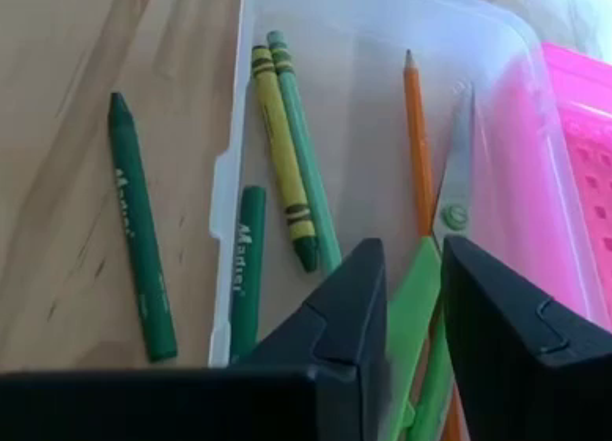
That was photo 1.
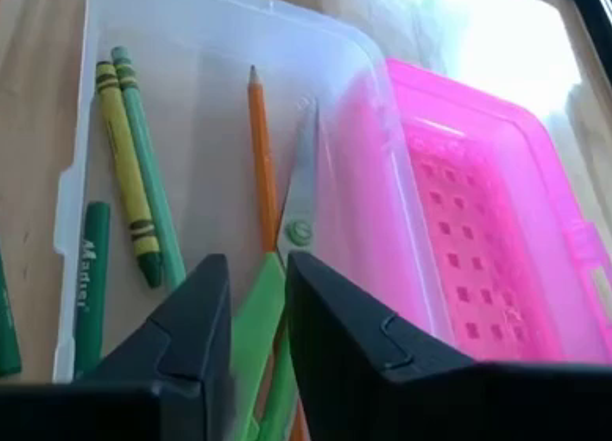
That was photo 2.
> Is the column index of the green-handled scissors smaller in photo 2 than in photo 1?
yes
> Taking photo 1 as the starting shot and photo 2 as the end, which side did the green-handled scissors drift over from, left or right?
right
